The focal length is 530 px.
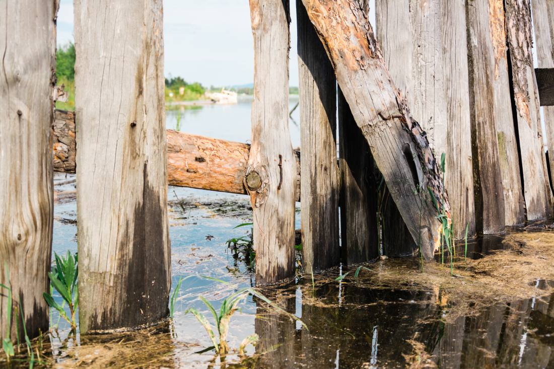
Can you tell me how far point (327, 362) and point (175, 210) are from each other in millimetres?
3859

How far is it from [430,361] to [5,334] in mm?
1855

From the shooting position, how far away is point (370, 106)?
312 centimetres

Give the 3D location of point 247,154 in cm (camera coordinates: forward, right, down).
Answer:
(338, -19, -19)

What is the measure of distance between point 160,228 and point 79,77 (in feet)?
2.69

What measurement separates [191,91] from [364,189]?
2452 cm

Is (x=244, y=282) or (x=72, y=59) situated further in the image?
(x=72, y=59)

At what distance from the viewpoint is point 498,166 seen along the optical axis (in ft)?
14.0

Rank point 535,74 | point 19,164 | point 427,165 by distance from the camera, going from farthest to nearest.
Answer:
point 535,74, point 427,165, point 19,164

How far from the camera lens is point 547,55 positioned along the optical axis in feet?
16.5

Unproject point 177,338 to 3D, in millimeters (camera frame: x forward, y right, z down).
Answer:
(2553, -483, 745)

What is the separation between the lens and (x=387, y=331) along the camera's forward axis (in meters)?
2.55

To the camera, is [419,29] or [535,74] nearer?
[419,29]

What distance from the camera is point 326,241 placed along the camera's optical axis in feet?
11.3

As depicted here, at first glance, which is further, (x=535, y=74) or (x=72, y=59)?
(x=72, y=59)

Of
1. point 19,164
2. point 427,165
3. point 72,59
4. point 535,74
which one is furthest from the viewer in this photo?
point 72,59

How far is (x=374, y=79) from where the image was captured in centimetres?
309

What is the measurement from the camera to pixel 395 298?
3.00m

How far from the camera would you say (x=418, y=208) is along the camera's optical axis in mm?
3213

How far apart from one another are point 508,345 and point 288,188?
4.86 ft

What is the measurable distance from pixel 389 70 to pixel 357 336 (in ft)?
5.95

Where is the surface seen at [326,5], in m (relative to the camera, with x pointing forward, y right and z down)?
(2.99, 0.28, -1.02)

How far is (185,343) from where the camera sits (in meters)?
2.49
